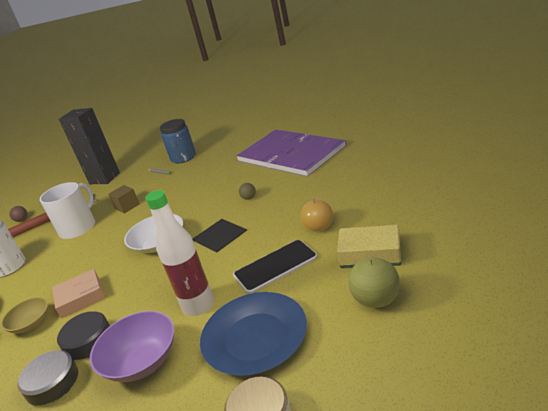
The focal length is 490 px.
* **depth reading for the box at (77, 293):** 93.8 cm
* **depth of the spot at (275, 308):** 81.5 cm
* **3D dist the mug at (68, 209) to the bowl at (25, 316):** 28.4 cm
* **depth to the bowl at (25, 316):** 95.0 cm
* **estimated depth of the spot at (15, 362):** 85.2 cm
* **farther from lens, the can at (81, 333) or the mug at (68, 209):** the mug
* **the box at (77, 293) distance from the can at (81, 333):** 13.3 cm
